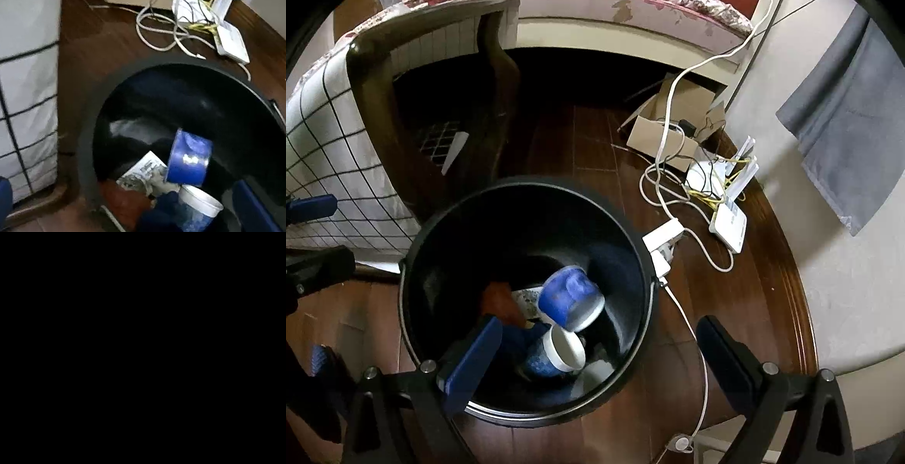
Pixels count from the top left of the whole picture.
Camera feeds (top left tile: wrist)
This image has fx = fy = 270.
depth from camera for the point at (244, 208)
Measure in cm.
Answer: 10.0 cm
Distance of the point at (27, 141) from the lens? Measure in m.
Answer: 0.156 m
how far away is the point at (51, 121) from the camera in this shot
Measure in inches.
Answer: 6.2 in
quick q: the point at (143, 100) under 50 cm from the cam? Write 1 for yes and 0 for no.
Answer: 1
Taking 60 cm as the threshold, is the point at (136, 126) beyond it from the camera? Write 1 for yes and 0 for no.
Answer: 0
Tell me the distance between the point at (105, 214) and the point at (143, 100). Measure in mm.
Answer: 186 mm
